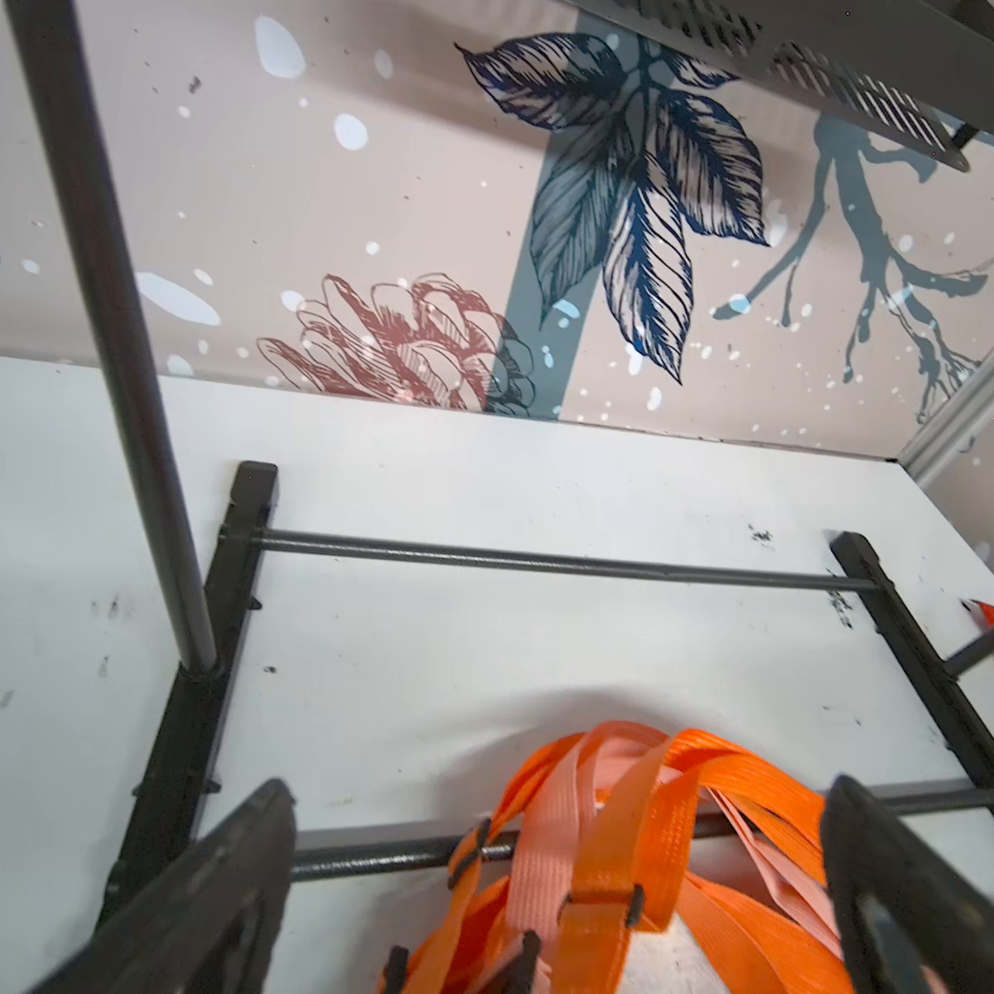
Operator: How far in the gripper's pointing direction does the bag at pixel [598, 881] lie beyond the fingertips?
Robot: 62 mm
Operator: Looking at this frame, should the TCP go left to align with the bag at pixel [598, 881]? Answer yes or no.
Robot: No
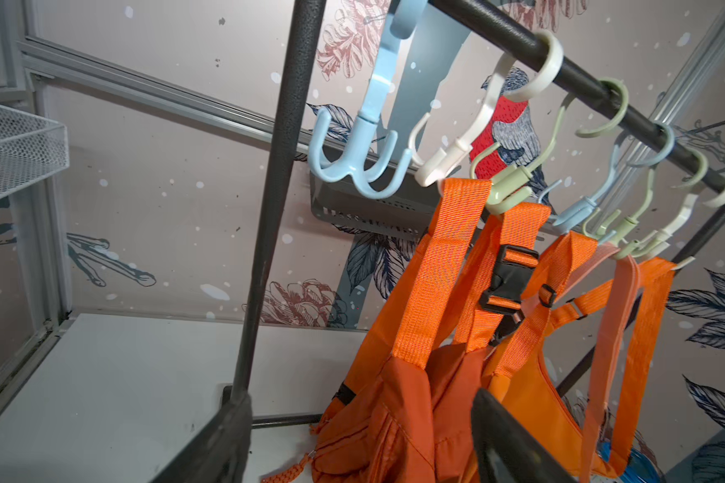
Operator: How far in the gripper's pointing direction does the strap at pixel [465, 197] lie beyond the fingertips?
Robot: 164 mm
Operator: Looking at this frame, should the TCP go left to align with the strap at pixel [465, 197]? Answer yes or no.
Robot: No
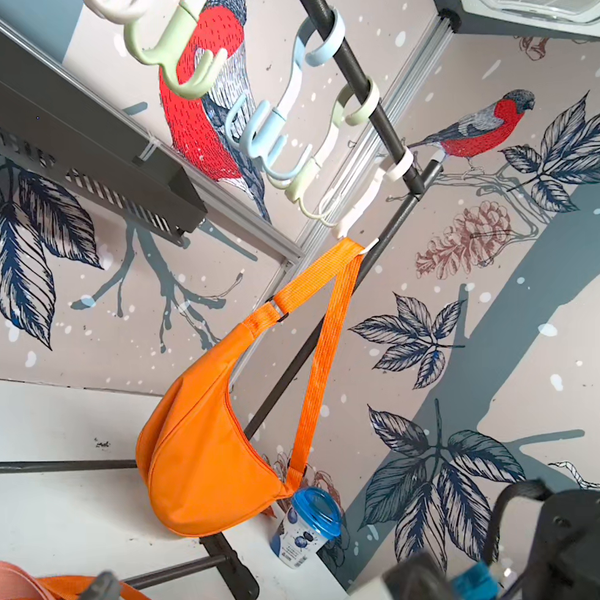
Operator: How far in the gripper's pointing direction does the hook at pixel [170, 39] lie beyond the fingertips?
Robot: 272 mm
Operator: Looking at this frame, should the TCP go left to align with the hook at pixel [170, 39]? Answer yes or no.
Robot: Yes
